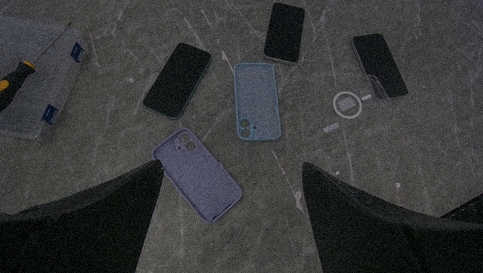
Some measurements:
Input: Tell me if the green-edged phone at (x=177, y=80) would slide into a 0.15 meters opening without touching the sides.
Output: yes
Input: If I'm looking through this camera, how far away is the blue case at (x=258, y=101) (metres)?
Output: 0.444 meters
